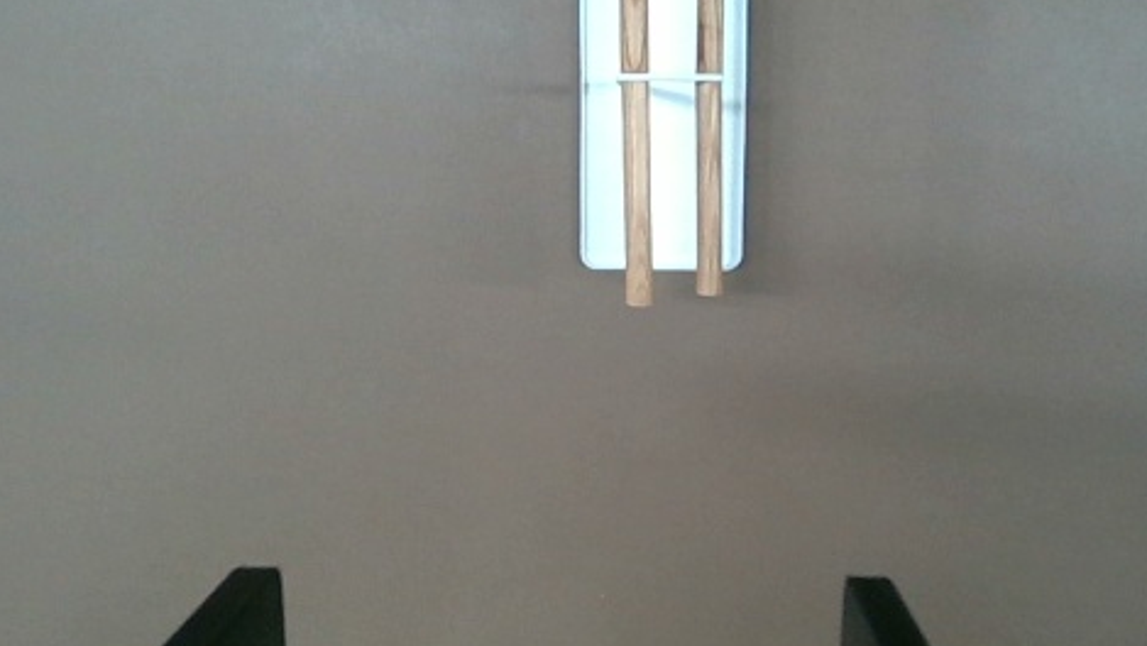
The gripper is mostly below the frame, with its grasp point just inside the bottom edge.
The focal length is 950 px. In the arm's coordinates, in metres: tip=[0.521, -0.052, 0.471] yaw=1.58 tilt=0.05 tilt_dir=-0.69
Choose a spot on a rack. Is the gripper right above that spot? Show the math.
Rack: pixel (663, 69)
Spot straight below the gripper: (626, 305)
Offset right in the image: about 0.023 m
Offset up in the image: about 0.129 m
Image right, in the arm's axes = (cos(yaw), sin(yaw)) = (cos(1.58), sin(1.58)) = (-0.009, 1.000)
Image up, in the arm's axes = (-sin(yaw), cos(yaw)) = (-1.000, -0.009)
Move = offset right * image right + offset up * image up = 0.023 * (-0.009, 1.000) + 0.129 * (-1.000, -0.009) = (-0.129, 0.022) m
Target = tip + move = (0.521, -0.052) + (-0.129, 0.022) = (0.392, -0.030) m
Length of the move = sqrt((-0.129)^2 + 0.022^2) = 0.131 m
Lined up (within 0.02 m)? 0.131 >= 0.02, so no
